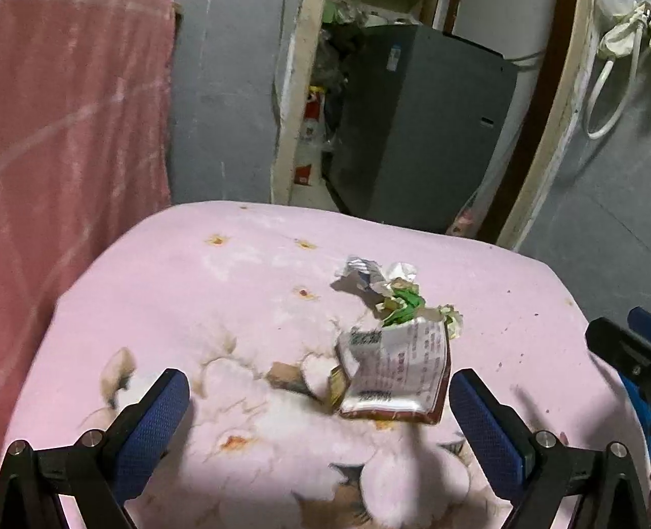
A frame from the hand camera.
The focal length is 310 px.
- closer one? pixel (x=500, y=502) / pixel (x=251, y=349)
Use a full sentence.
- Comparing pixel (x=500, y=502) and pixel (x=251, y=349), the smaller distance from the camera belongs to pixel (x=500, y=502).
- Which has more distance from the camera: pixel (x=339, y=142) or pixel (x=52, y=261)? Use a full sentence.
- From the camera's viewpoint, the farther of pixel (x=52, y=261) and pixel (x=339, y=142) is pixel (x=339, y=142).
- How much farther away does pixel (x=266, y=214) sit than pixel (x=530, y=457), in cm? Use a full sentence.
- The depth gap between pixel (x=530, y=457) and the farther pixel (x=266, y=214) is 20.3 centimetres.
